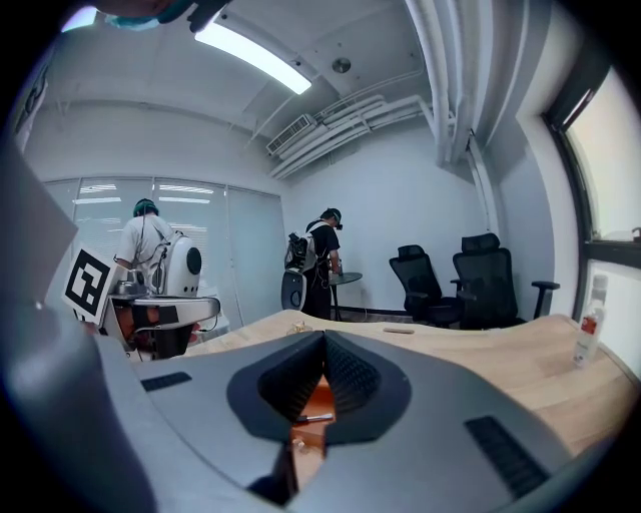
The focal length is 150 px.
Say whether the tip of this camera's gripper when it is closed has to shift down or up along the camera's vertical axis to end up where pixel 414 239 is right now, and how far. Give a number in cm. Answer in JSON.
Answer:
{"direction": "up", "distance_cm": 25.5}

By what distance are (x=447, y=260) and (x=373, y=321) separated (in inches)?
48.92

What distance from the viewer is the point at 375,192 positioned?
1958mm

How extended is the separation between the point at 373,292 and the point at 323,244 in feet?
3.872

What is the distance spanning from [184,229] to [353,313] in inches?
104.87

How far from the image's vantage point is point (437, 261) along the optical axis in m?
1.572

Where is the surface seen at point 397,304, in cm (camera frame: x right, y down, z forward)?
(101.9, 66.3, 191.3)

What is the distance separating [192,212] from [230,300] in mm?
1295

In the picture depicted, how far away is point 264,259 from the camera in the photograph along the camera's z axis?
2398 mm

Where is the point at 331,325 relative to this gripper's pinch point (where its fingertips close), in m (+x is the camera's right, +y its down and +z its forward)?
(0.043, 0.263, 0.548)

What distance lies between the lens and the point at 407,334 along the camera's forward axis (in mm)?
462

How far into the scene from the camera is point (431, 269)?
146.3 cm

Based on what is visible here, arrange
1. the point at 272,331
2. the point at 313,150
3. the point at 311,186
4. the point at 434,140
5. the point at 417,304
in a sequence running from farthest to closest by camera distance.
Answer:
the point at 311,186 > the point at 313,150 > the point at 434,140 > the point at 417,304 > the point at 272,331

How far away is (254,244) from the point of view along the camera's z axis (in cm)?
227.3

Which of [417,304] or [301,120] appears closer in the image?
[417,304]

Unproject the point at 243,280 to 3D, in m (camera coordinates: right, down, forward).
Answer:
(-1.178, 0.357, 2.080)

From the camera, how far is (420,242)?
1.682 meters

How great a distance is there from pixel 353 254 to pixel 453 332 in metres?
1.866

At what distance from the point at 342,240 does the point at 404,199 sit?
1.062 m

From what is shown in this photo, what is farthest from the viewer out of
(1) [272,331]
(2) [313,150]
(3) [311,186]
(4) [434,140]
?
(3) [311,186]

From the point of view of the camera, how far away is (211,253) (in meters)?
1.758

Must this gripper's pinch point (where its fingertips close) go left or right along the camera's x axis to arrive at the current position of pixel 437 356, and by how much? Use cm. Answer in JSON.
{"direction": "right", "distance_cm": 32.1}

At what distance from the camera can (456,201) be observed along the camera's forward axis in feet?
4.520

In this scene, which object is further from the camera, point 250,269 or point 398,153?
point 250,269

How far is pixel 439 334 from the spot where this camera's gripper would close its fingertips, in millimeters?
545

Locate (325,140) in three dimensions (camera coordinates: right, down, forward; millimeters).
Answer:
(26, -1681, 1890)

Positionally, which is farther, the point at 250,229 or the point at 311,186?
the point at 311,186
